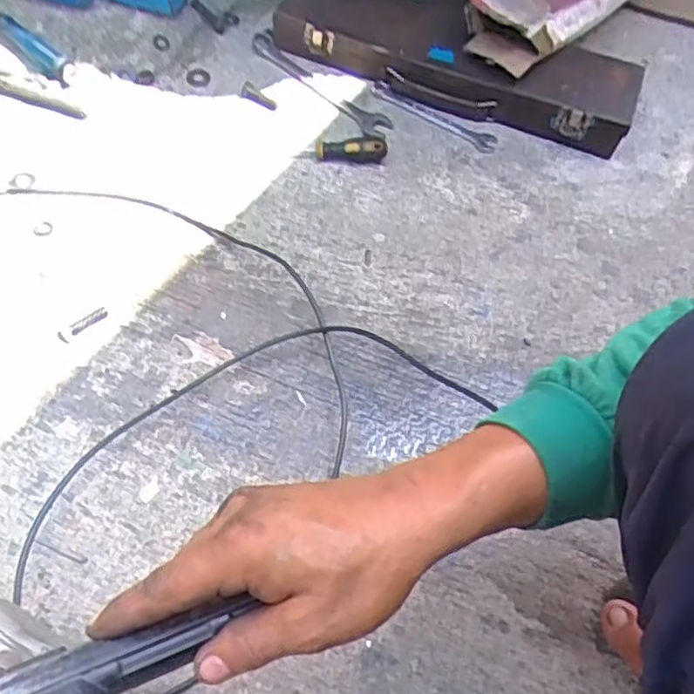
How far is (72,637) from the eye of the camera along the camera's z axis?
51.1 cm

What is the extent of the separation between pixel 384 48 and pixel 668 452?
0.78 metres

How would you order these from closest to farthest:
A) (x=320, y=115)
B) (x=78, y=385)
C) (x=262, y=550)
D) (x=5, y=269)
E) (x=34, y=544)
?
(x=262, y=550) < (x=34, y=544) < (x=78, y=385) < (x=5, y=269) < (x=320, y=115)

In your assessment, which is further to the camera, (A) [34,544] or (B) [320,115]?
(B) [320,115]

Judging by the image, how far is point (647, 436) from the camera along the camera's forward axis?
23.2cm

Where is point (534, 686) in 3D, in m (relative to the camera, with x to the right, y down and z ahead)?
(0.140, 0.255, 0.511)

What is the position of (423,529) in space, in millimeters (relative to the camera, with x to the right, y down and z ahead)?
(34, 82, 305)

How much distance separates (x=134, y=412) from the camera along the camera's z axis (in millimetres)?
603

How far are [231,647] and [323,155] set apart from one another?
58.9cm

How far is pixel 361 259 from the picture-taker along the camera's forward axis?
0.71 meters

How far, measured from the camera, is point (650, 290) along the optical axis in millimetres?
701

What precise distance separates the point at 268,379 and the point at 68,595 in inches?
9.33

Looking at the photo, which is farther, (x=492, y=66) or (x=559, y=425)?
(x=492, y=66)

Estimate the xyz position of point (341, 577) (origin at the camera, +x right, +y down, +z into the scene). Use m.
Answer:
(-0.002, 0.099, 0.291)

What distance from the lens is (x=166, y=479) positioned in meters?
0.57

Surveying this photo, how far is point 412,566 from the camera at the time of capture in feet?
0.99

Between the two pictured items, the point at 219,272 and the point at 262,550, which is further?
the point at 219,272

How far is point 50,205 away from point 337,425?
1.300 feet

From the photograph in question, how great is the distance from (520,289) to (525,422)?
15.29 inches

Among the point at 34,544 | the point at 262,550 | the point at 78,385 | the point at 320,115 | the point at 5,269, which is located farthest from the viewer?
the point at 320,115

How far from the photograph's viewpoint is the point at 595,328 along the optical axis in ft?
2.22

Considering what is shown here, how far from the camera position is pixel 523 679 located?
513 mm

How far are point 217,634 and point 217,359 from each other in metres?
0.35
